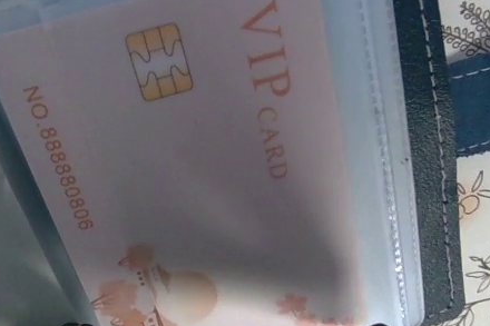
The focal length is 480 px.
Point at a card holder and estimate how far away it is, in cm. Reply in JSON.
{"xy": [267, 248], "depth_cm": 9.5}
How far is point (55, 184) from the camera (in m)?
0.086
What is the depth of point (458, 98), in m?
0.101
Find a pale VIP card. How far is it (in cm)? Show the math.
Pixel: (166, 92)
Edges: (60, 232), (343, 154)
Span in the image = √((343 − 60)² + (232 − 154)²) = 294 px
Real span ≈ 5.5 cm
Distance from the camera = focal length × real span / span in the image = 480 × 5.5 / 294 = 9.0 cm
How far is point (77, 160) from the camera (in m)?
0.084
